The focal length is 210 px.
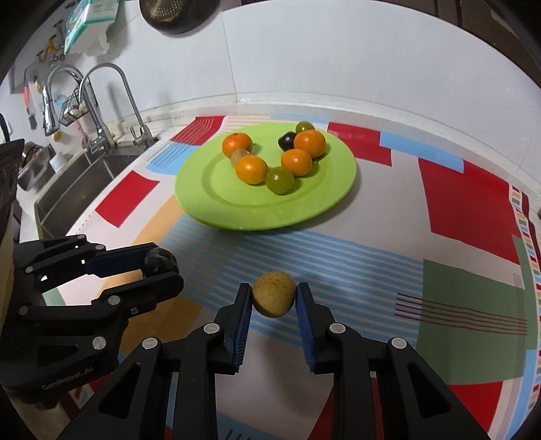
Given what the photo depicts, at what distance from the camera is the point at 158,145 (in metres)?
0.38

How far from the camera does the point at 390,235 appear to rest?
175mm

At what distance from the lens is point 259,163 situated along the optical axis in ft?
0.69

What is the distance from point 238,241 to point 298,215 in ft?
0.20

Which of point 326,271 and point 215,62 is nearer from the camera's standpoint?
point 326,271

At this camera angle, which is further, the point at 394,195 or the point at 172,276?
the point at 394,195

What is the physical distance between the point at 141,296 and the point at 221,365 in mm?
65

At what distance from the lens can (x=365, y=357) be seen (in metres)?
0.06

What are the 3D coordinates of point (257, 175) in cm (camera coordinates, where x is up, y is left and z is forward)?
(6.0, 1.7, 21.4)

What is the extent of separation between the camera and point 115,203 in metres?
0.25

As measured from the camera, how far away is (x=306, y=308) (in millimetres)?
89

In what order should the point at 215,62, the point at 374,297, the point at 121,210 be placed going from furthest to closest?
the point at 215,62, the point at 121,210, the point at 374,297

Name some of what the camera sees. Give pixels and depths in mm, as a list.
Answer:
- green plate (325, 203): 182 mm
- small brown-yellow fruit (273, 299): 105 mm

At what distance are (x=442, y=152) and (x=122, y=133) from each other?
891 mm

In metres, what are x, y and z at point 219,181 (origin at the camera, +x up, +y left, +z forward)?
(0.063, 0.066, 0.242)

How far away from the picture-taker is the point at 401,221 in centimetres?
18.4

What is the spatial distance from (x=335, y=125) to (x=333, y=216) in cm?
18.9

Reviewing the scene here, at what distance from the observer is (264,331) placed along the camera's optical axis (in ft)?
0.45
